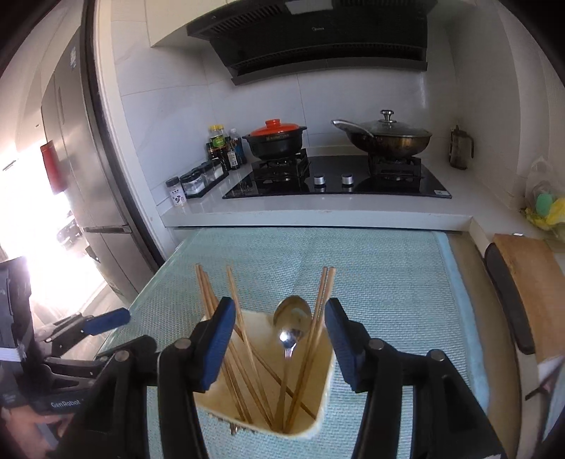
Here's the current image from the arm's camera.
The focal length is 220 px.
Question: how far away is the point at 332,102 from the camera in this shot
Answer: around 0.814 metres

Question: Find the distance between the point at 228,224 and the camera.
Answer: around 0.651 metres

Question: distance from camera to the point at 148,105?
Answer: around 0.582 metres

